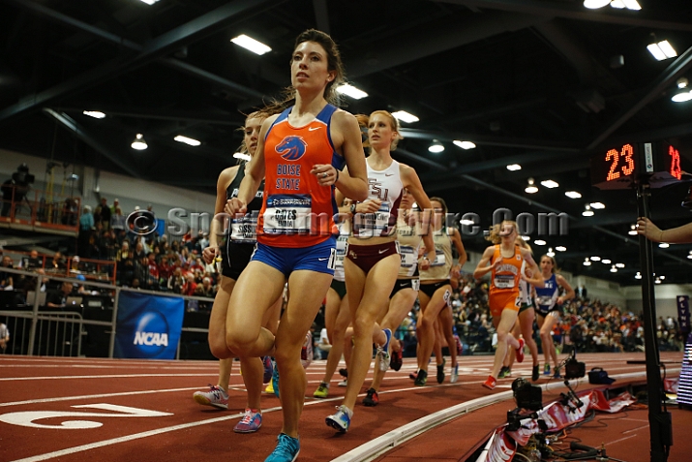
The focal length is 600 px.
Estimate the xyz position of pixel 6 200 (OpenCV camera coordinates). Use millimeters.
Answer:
(-10600, -937, 18633)

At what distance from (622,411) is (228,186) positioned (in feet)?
19.1

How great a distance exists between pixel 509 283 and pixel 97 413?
5.43m

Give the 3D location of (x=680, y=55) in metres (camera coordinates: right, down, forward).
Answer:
(6.76, -3.54, 12.04)

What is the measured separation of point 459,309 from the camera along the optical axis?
2601 centimetres

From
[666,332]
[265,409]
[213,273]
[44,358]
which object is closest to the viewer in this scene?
[265,409]

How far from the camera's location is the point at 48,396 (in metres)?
4.36

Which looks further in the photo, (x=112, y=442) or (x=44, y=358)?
(x=44, y=358)

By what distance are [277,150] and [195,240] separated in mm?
20363

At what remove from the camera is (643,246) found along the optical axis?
160 inches

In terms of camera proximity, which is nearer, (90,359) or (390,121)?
(390,121)

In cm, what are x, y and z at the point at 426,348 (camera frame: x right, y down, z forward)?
(101, 147, 750)

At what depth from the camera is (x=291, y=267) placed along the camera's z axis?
3.10m

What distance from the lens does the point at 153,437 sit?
3178 mm

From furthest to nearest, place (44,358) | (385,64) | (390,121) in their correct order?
(385,64) > (44,358) > (390,121)

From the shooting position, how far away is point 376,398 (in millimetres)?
5099

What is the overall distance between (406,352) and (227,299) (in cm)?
1569

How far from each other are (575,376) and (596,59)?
322 inches

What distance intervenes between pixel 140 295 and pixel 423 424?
8.76 meters

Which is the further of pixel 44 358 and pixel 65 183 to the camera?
pixel 65 183

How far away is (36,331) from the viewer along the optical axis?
34.3 ft

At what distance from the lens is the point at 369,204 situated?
12.1ft

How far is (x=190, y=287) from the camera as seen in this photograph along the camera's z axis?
16817 mm
